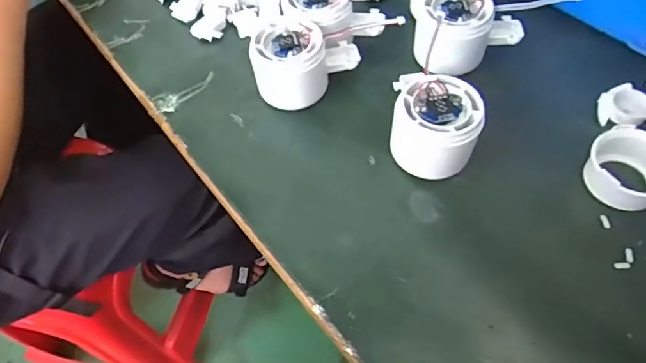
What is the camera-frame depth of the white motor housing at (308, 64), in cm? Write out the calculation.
Edges: (249, 58), (360, 58)
True size across the view ≈ 9.1 cm
Apparent size = 360 - 249 = 111 px
Focal length ≈ 460 px
Depth = focal length × true size / apparent size = 460 × 9.1 / 111 = 37.7 cm
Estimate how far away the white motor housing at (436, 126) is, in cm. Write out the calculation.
Edges: (436, 74), (436, 180)
True size across the view ≈ 7.5 cm
Apparent size = 180 - 74 = 106 px
Depth = focal length × true size / apparent size = 460 × 7.5 / 106 = 32.5 cm
